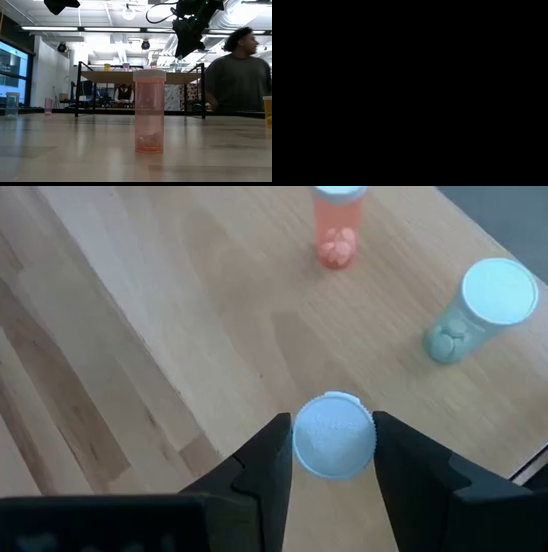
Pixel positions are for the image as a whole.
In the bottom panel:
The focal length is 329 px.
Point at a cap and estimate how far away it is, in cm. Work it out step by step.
Position in the image: (333, 430)
Edge pixels: (334, 391), (334, 479)
Size in the image = 479 - 391 = 88 px
Real size: about 2.6 cm
Distance = focal length * real size / size in the image = 329 * 2.6 / 88 = 9.7 cm
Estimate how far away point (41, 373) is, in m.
0.349
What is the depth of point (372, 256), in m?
0.187
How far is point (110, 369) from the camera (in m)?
0.343
